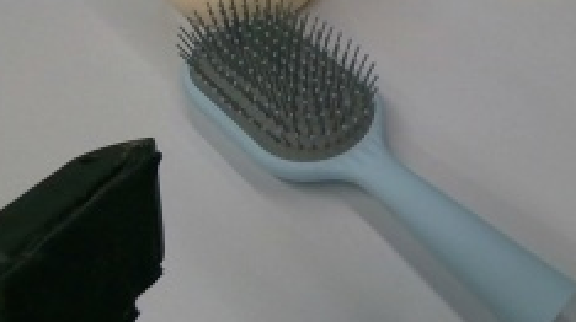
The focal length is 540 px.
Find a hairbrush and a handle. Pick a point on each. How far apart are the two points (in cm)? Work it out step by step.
Hairbrush: at (279, 79), depth ≈ 25.3 cm
Handle: at (523, 288), depth ≈ 19.6 cm
Gap in the image plane ≈ 12.7 cm
Depth gap = 25.3 - 19.6 = 5.7 cm
Straight-line distance = √(gap in the image plane² + depth gap²) = √(12.7² + 5.7²) = 13.9 cm
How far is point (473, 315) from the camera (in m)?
0.214
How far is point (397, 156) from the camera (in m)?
0.263
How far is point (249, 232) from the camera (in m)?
0.237
